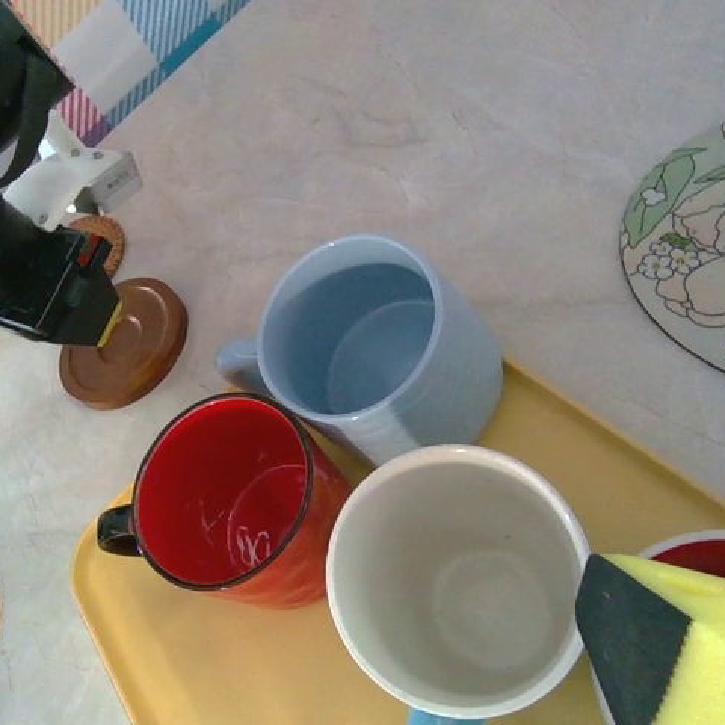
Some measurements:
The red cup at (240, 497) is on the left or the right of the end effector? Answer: Left, judging by the image.
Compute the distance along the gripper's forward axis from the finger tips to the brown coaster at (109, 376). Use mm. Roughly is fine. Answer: Looks like 315mm.
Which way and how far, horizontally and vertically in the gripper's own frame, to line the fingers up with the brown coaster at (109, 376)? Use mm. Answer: Shift 126mm left and 127mm down.
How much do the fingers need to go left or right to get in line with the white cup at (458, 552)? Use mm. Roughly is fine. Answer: Around 81mm right.
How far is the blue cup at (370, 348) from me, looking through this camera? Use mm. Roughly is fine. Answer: Estimated at 344mm.
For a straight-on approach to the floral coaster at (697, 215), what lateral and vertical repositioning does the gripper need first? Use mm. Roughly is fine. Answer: 222mm right and 5mm up, roughly.
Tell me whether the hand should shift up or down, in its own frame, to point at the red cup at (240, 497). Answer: Go down.
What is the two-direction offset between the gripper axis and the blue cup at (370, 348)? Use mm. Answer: Move the gripper 51mm right and 71mm down.
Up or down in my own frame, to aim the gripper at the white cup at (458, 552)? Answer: Shift down.
